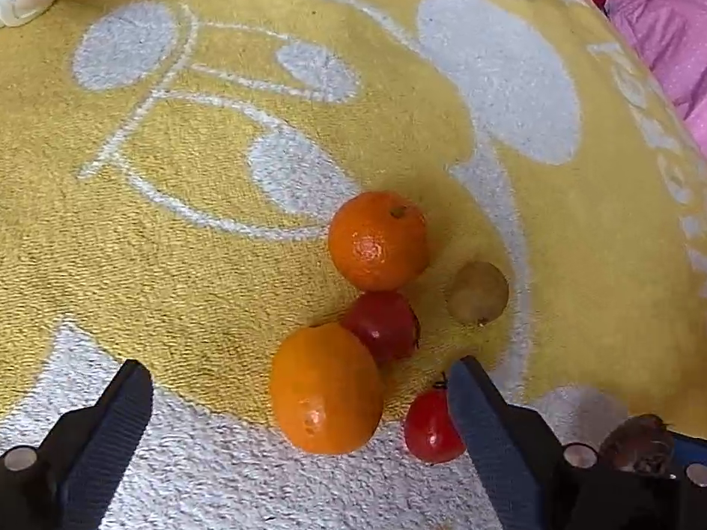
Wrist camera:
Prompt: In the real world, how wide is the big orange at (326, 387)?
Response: 0.037 m

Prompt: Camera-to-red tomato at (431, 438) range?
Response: 0.149 m

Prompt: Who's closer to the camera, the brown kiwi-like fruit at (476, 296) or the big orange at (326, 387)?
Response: the big orange

